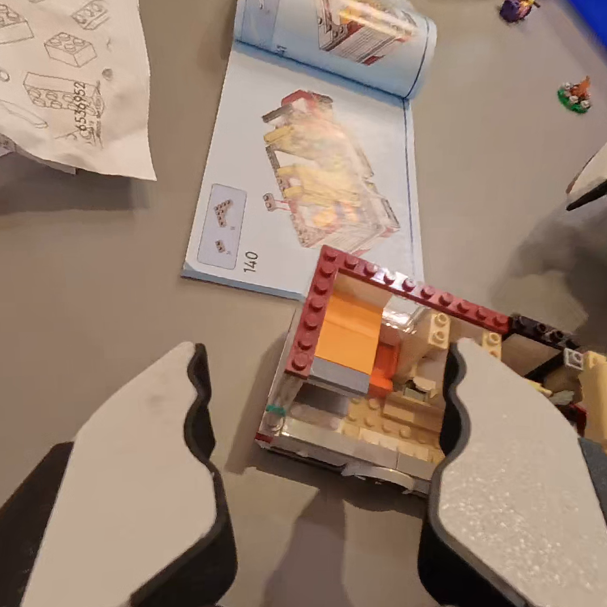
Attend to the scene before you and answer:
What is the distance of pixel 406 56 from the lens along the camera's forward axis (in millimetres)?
324

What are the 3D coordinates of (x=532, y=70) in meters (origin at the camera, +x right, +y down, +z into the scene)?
(0.214, -0.208, 0.447)

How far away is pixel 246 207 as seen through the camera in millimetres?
258

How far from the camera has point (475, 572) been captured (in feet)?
0.193

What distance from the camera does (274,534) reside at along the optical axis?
0.169m

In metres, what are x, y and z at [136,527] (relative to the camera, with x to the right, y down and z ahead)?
(-0.026, 0.036, 0.068)

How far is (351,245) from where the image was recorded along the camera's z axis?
0.262 metres

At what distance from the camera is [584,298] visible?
295 mm

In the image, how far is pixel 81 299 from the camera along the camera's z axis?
0.208 metres

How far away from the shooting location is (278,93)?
317 mm

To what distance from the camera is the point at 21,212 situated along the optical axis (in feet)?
0.738

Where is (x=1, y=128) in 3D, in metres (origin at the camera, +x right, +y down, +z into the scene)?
(-0.116, -0.065, 0.200)
